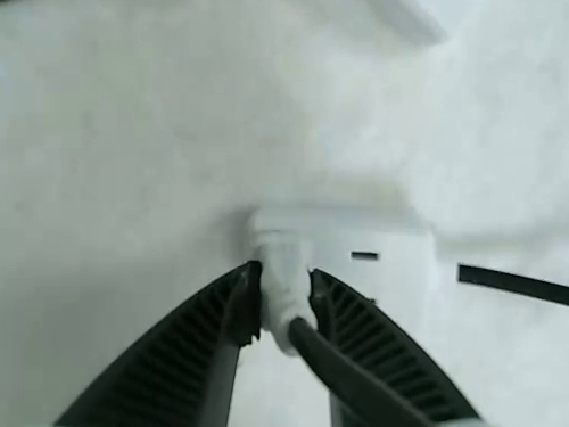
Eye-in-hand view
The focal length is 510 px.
| estimated depth of the point at (246, 244) | 151 millimetres |
| estimated depth of the white outlet socket at (372, 256) | 147 millimetres |
| estimated depth of the point at (426, 93) | 142 millimetres |
| estimated depth of the point at (495, 254) | 146 millimetres |
| estimated depth of the point at (109, 207) | 152 millimetres |
| estimated depth of the point at (117, 25) | 145 millimetres |
| the point at (244, 59) camera distance | 144 millimetres |
| distance the white outlet socket at (372, 256) to the point at (244, 59) | 66 millimetres |
